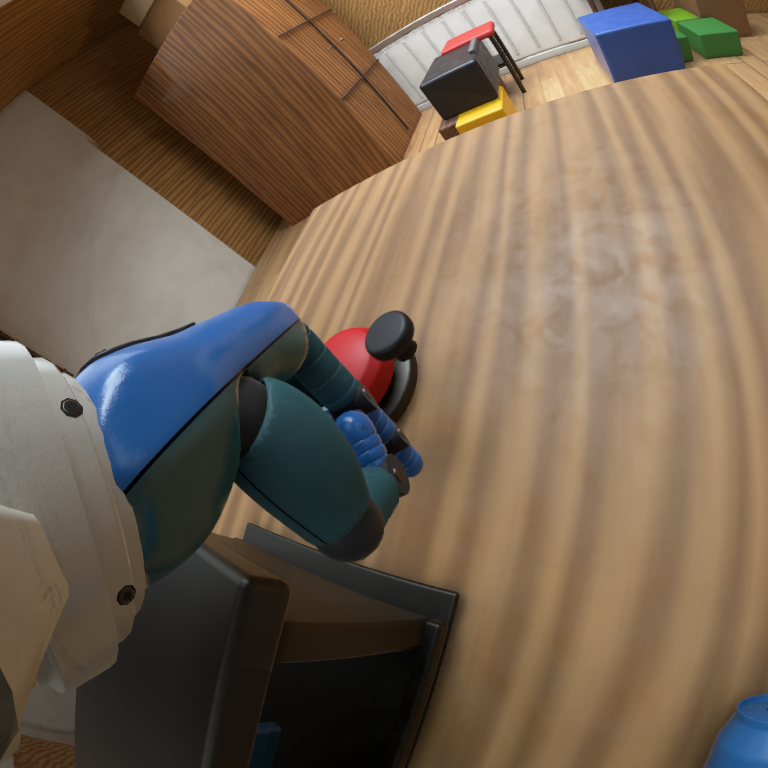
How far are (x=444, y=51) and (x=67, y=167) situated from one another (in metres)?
2.953

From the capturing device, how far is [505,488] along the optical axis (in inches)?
8.80

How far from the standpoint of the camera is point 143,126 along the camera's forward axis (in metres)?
2.337

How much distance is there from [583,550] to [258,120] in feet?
9.897

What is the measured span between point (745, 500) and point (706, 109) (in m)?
0.404

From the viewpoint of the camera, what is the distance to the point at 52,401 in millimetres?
41

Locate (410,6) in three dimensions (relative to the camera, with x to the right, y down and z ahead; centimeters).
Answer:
(22.0, -312.9, 197.9)

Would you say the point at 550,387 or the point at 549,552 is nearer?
the point at 549,552

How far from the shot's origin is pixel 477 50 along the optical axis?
1513mm

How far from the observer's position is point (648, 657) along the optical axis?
121mm

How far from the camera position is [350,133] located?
2194 millimetres

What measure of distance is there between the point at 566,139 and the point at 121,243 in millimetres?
3134

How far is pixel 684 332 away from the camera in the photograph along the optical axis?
0.606ft

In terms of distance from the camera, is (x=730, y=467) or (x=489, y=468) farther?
(x=489, y=468)

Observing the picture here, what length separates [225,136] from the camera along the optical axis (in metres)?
2.322

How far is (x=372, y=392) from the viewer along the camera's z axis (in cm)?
29.1

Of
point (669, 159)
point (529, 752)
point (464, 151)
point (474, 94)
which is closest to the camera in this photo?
point (529, 752)

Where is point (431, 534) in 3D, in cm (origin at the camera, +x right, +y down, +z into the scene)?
(3.2, 10.2, 24.0)

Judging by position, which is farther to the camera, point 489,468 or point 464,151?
point 464,151

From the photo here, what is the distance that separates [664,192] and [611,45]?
212.5 cm

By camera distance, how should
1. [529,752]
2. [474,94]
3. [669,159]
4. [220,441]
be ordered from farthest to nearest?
[474,94], [669,159], [529,752], [220,441]

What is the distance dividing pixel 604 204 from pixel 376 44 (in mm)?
3366

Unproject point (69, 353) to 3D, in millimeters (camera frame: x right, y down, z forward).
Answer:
(-2241, -217, 2012)
